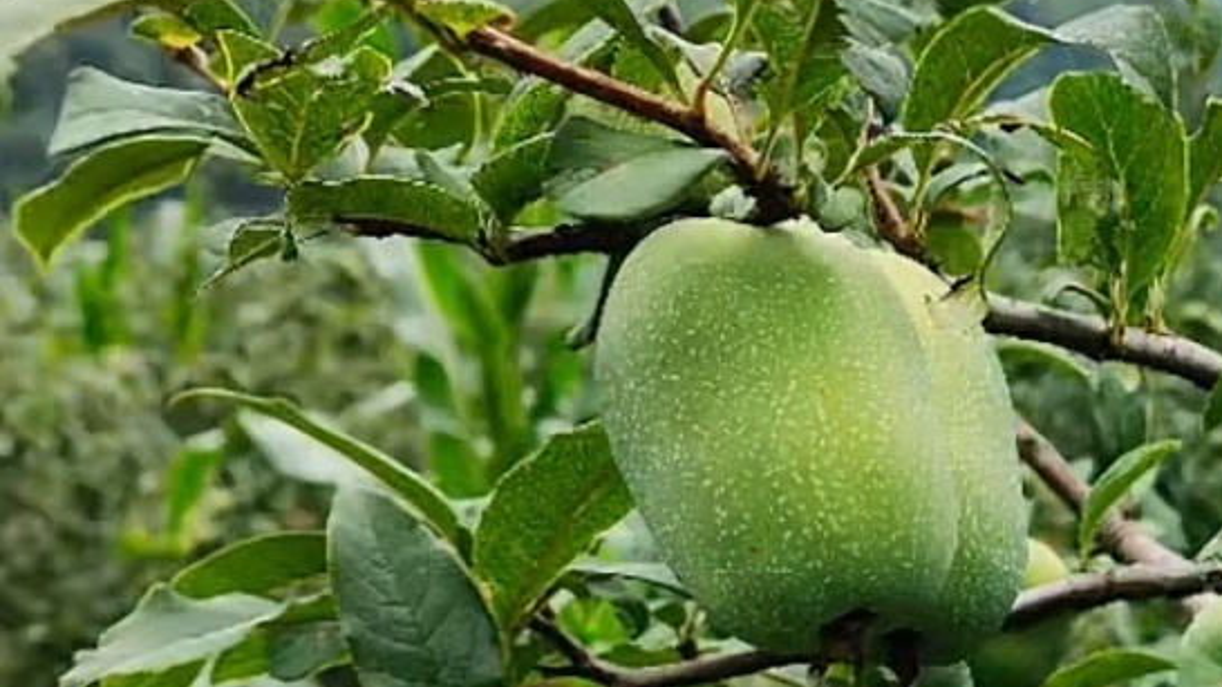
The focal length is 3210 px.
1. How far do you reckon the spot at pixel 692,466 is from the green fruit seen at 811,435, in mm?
24 mm
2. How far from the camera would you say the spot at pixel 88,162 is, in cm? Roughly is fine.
60 cm
